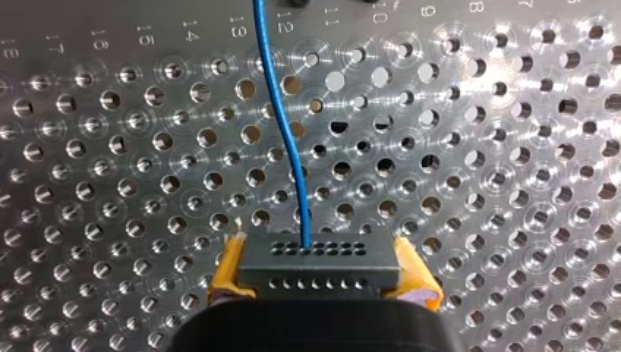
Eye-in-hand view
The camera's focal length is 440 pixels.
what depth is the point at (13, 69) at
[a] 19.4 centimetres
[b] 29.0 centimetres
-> [a] 19.4 centimetres
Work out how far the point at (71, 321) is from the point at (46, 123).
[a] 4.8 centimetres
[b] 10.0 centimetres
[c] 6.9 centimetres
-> [b] 10.0 centimetres
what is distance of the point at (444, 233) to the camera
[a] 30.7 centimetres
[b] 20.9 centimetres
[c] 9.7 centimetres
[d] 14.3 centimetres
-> [b] 20.9 centimetres
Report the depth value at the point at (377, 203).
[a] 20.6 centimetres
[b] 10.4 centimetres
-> [a] 20.6 centimetres
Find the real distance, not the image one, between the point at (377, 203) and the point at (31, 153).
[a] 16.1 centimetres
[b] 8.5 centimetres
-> [a] 16.1 centimetres
